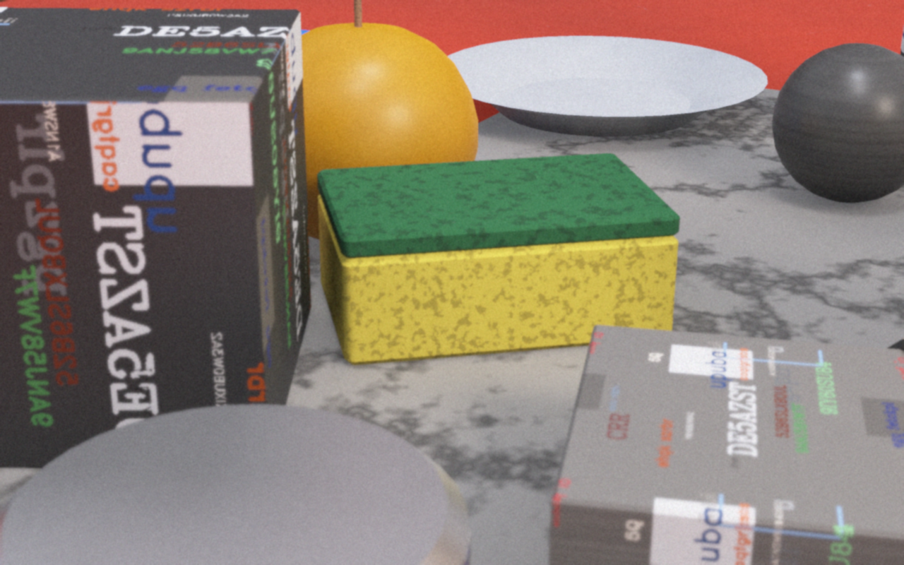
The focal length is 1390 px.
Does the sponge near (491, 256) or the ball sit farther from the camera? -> The ball.
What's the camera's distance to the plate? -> 64.7 cm.
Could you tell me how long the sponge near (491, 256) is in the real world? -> 10.3 cm.
